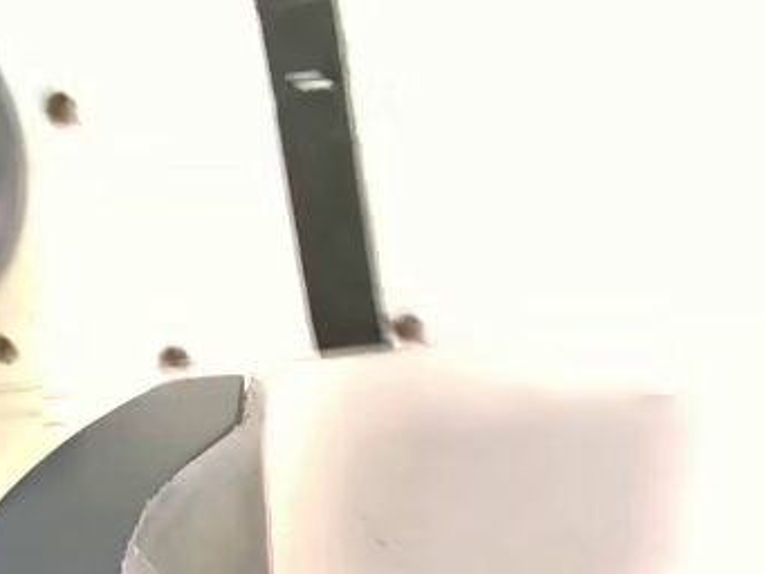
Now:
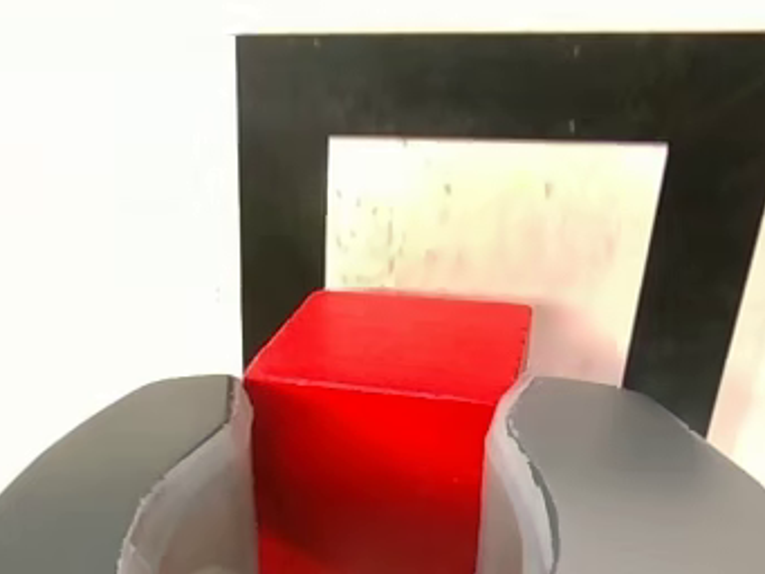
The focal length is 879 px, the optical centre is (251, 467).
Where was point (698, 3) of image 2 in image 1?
out of view
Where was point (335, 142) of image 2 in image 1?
out of view
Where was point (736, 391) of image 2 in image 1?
out of view
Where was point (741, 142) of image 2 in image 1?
out of view
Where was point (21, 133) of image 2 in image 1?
out of view
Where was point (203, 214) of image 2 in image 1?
out of view
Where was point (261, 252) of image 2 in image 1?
out of view
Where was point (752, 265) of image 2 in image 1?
out of view
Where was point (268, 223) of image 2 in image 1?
out of view
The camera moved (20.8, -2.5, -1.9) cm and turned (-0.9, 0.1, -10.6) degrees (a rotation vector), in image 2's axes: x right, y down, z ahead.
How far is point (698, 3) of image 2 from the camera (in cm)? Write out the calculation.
Match in image 1: out of view, so can't triangulate
Estimated depth ≈ 14.5 cm
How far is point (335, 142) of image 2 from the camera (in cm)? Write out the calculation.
Match in image 1: out of view, so can't triangulate
Estimated depth ≈ 17.0 cm
